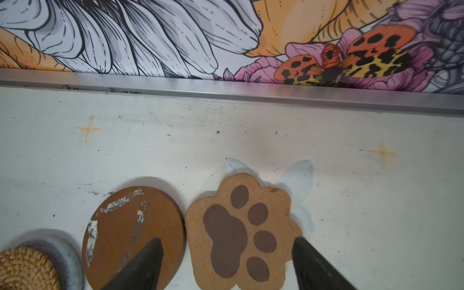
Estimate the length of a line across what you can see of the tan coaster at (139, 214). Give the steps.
Real size ≈ 11.3 cm
Opposite edges: (83, 238), (185, 238)
Size in the image = 185 - 83 = 102 px
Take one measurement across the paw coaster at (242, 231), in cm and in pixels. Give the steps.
Real size ≈ 12.5 cm
Opposite edges: (187, 231), (301, 231)
Size in the image = 301 - 187 = 114 px
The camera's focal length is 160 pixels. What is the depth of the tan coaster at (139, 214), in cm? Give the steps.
Distance = focal length · real size / size in the image = 160 · 11.3 / 102 = 17.7 cm
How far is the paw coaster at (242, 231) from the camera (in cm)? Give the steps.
Distance = focal length · real size / size in the image = 160 · 12.5 / 114 = 17.5 cm
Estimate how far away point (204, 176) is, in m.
0.200
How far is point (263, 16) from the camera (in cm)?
15.7
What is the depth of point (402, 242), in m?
0.174
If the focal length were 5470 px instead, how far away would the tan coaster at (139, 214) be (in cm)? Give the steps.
Distance = focal length · real size / size in the image = 5470 · 11.3 / 102 = 606.0 cm
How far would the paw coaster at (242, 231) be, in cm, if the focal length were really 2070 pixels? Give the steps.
Distance = focal length · real size / size in the image = 2070 · 12.5 / 114 = 227.0 cm
